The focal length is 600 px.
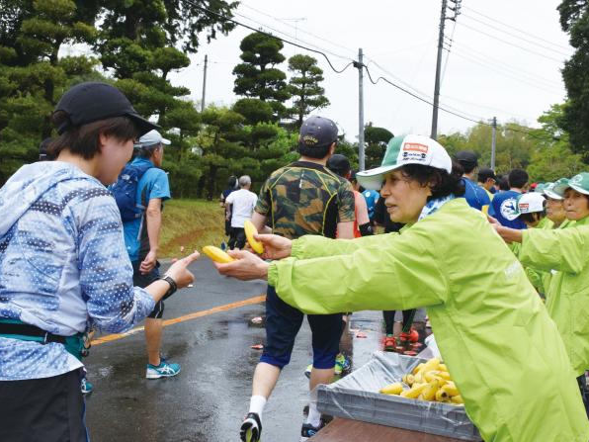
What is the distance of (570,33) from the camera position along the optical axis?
102 ft

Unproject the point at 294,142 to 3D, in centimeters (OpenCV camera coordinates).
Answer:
(2, -373, 2861)

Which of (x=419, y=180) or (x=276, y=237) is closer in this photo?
(x=419, y=180)

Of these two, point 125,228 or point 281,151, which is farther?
point 281,151

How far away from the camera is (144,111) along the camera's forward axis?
1955 cm

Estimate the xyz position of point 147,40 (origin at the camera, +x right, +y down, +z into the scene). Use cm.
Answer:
(-528, -651, 2151)

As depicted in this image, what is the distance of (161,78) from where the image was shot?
2013 cm

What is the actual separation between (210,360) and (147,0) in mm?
17783

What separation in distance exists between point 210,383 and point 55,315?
3.63m

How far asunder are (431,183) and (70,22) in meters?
17.5

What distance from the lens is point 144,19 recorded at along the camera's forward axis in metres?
21.7

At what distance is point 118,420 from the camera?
439 centimetres

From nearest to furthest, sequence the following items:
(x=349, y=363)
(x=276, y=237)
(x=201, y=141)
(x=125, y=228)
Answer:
(x=276, y=237)
(x=125, y=228)
(x=349, y=363)
(x=201, y=141)

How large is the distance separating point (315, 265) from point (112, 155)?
844mm

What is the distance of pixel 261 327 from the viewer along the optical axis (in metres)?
7.54

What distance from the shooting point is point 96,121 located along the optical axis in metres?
2.01

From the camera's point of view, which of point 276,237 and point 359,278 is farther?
point 276,237

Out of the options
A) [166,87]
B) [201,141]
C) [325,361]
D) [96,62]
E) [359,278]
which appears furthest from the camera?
[201,141]

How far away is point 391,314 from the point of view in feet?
23.3

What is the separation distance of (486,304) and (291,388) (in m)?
3.46

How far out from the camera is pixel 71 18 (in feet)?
56.5

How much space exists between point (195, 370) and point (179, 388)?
0.53 m

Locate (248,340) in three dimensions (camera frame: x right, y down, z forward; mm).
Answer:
(-528, 1374, 6876)
